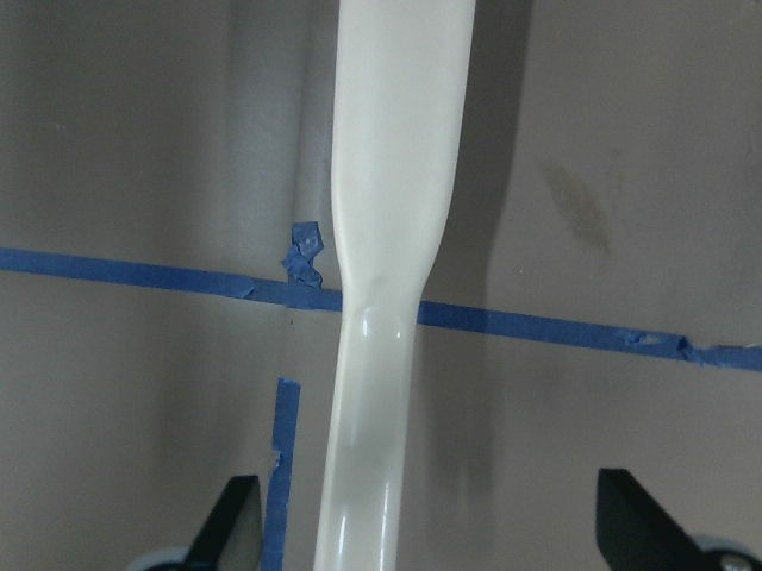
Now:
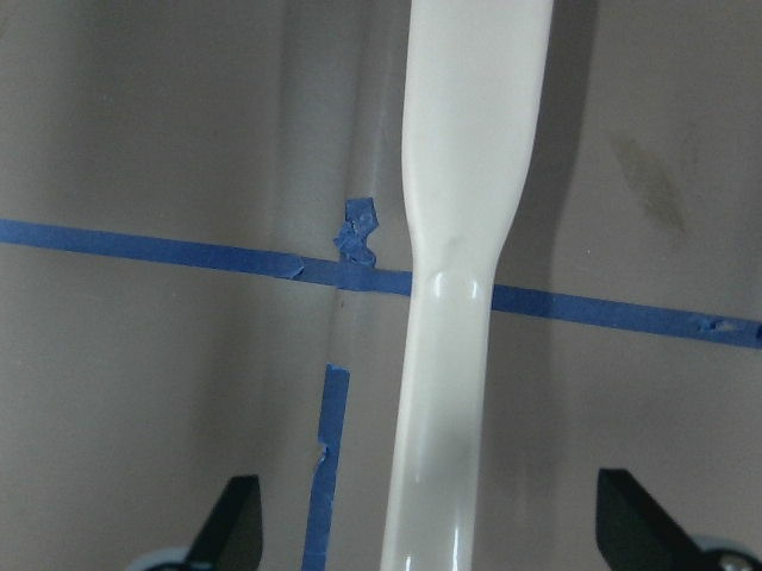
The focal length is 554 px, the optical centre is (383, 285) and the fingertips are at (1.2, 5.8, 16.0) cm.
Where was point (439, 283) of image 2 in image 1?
[366, 317]
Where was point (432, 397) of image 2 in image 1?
[359, 421]
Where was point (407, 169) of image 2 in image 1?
[336, 211]
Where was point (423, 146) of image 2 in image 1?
[349, 191]
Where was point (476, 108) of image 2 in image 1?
[397, 156]
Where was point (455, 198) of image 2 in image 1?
[378, 238]
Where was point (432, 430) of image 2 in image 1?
[359, 451]
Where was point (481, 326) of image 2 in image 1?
[405, 356]
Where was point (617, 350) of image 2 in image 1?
[549, 362]
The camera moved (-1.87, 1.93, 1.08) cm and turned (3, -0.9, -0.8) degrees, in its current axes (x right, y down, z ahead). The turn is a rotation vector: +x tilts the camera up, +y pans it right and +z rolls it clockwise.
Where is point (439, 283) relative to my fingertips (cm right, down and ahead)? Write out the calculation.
In image 1: (366, 317)
Lens distortion: small
Without the rotation = (366, 317) rotated by (-3, 0.9, 0.8) degrees = (374, 346)
Disparity in x = 374 - 439 = -65 px
Pixels from centre = 374 - 383 = -9 px
Depth = (focal length * move right - pixels from centre * move ahead) / disparity = (554 * (-1.87) - (-9) * 1.08) / (-65) = (-1035.98 - (-9.72)) / (-65) = -1026.26 / (-65) = 15.8 cm
Right of the camera = (x - centre x) * depth / focal length = (439 - 383) * 15.8 / 554 = 1.6 cm
Down from the camera = (y - centre y) * depth / focal length = (283 - 285) * 15.8 / 554 = -0.1 cm
From the fingertips = (right, down, depth) - fingertips = (1.6, -0.1, 15.8) - (1.2, 5.8, 16.0) = (0.4, -5.9, -0.2) cm
Between the fingers? no
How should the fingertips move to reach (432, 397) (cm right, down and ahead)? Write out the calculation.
In image 1: (359, 421)
Lens distortion: small
Without the rotation = (359, 421) rotated by (-3, 0.9, 0.8) degrees = (365, 452)
Disparity in x = 365 - 432 = -67 px
Pixels from centre = 365 - 383 = -18 px
Depth = (focal length * move right - pixels from centre * move ahead) / disparity = (554 * (-1.87) - (-18) * 1.08) / (-67) = (-1035.98 - (-19.44)) / (-67) = -1016.54 / (-67) = 15.2 cm
Right of the camera = (x - centre x) * depth / focal length = (432 - 383) * 15.2 / 554 = 1.3 cm
Down from the camera = (y - centre y) * depth / focal length = (397 - 285) * 15.2 / 554 = 3.1 cm
From the fingertips = (right, down, depth) - fingertips = (1.3, 3.1, 15.2) - (1.2, 5.8, 16.0) = (0.1, -2.7, -0.8) cm
Between the fingers? no
